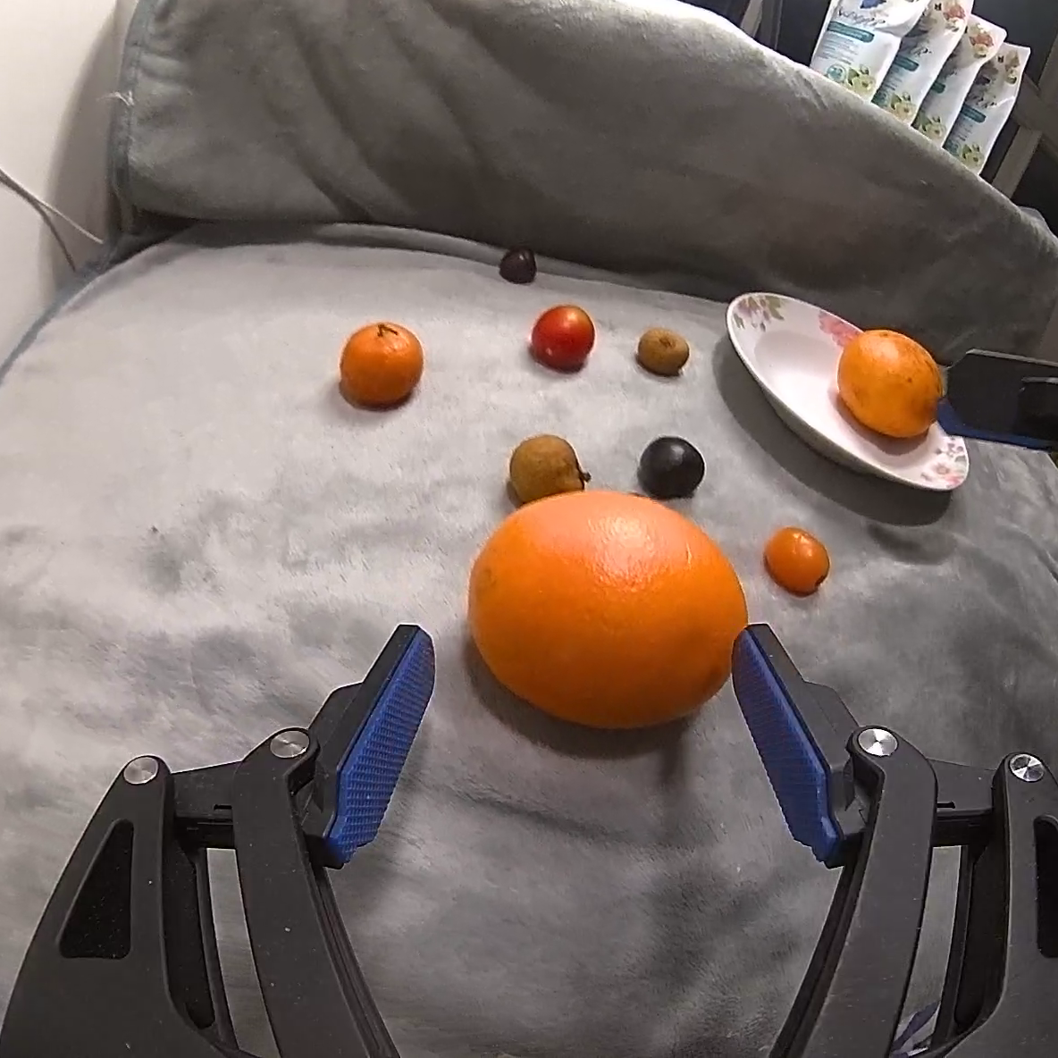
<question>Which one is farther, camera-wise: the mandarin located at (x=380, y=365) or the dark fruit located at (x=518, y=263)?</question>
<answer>The dark fruit.</answer>
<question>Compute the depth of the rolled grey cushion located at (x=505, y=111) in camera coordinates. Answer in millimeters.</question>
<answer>~264 mm.</answer>
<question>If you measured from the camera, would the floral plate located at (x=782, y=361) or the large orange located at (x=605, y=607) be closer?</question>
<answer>The large orange.</answer>
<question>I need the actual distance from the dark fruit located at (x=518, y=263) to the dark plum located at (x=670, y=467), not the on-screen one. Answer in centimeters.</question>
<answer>~18.0 cm.</answer>
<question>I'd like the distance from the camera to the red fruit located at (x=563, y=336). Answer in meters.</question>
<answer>~0.264 m.</answer>
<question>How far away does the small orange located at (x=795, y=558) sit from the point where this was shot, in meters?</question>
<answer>~0.208 m.</answer>
